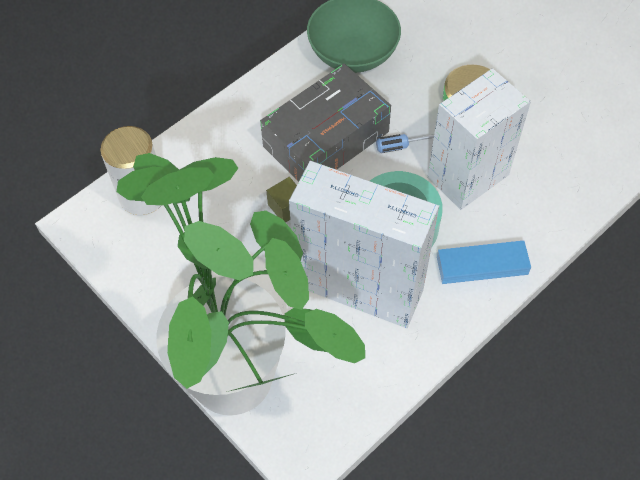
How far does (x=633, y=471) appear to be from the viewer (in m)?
1.74

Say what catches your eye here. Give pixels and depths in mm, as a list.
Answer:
- box [326, 123]: 1259 mm

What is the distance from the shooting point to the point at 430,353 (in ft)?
3.80

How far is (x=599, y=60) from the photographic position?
139.0 centimetres

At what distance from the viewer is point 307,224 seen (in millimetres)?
1053

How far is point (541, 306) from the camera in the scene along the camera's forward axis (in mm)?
1911

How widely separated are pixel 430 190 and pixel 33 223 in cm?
111.9

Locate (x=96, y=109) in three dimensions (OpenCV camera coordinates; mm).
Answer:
(-529, -309, 2181)

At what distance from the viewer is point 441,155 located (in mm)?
1217

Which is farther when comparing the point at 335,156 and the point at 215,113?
the point at 215,113

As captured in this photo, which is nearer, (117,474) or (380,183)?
(380,183)

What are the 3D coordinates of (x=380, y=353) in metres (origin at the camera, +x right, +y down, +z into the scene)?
(0.076, 0.143, 1.159)

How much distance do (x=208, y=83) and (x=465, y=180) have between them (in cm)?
115.1

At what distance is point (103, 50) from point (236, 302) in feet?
4.60

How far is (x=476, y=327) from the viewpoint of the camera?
1.18 meters

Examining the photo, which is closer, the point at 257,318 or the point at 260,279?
the point at 257,318

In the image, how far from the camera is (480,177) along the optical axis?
122.1 cm

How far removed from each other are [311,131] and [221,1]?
1212 millimetres
